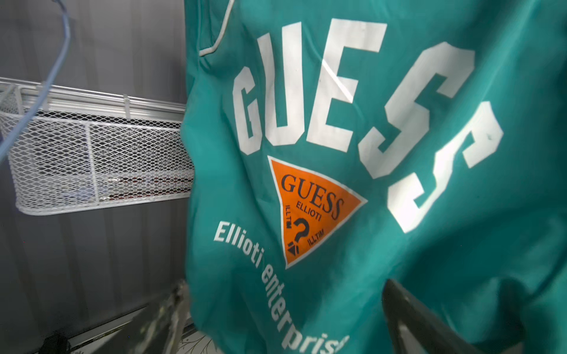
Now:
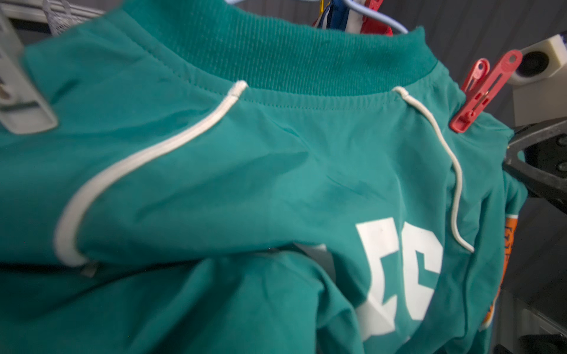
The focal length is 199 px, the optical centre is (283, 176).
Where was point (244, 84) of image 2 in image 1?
out of view
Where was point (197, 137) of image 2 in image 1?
out of view
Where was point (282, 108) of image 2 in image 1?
out of view
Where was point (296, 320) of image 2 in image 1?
moved
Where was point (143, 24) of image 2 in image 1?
out of view
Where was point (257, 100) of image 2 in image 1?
out of view
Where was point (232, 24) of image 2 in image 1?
out of view
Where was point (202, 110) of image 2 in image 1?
out of view
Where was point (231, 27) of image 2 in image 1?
out of view
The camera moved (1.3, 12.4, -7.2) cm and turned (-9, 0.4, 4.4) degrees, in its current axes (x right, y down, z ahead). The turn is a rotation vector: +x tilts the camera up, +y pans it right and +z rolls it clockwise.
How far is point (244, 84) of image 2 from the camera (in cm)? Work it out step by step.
In image 1: out of view, so can't triangulate
Estimated depth ~ 10.7 cm
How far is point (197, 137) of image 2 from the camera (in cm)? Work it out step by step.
In image 1: out of view, so can't triangulate
Estimated depth ~ 9.1 cm
